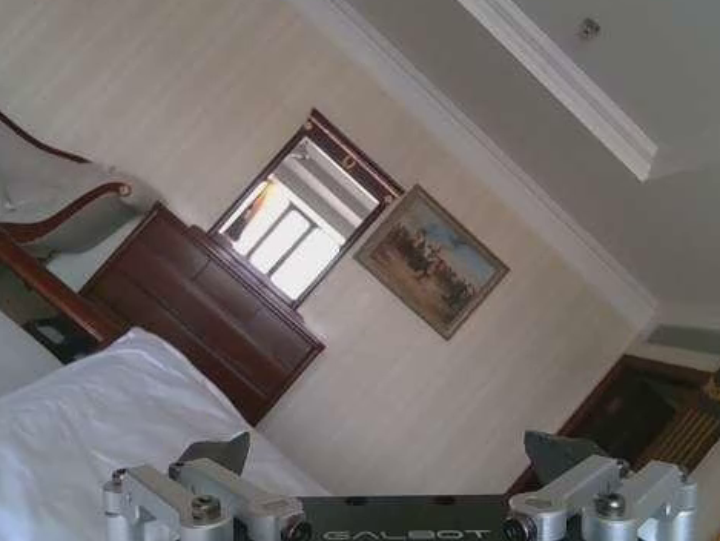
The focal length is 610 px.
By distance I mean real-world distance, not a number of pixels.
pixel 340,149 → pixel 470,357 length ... 1.5 m
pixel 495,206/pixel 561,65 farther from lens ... Pixel 495,206
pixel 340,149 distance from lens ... 3.7 m
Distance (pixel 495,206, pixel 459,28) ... 1.2 m
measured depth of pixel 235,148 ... 3.6 m
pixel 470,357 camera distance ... 3.8 m
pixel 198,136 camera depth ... 3.6 m
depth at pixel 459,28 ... 3.0 m
